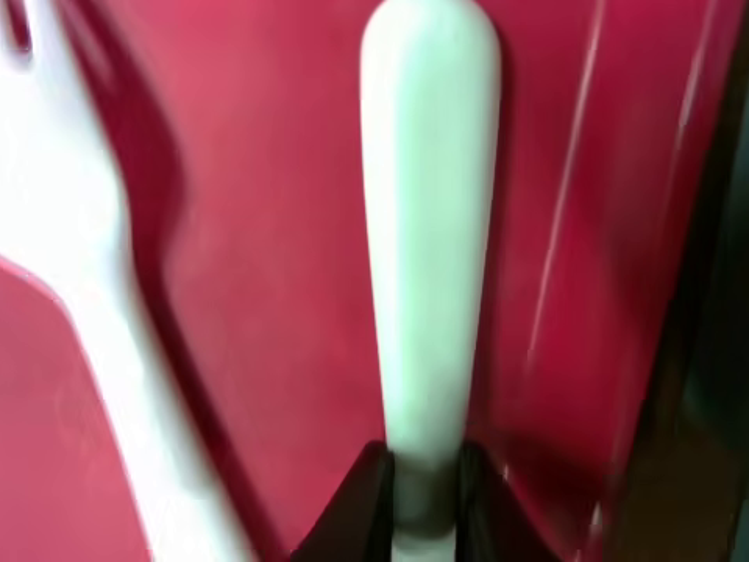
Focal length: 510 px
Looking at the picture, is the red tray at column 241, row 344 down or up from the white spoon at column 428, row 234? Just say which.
down
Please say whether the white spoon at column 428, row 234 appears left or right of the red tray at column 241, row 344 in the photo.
right
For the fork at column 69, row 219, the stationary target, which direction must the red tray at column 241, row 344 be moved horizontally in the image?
left
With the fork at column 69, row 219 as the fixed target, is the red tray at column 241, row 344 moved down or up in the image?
up
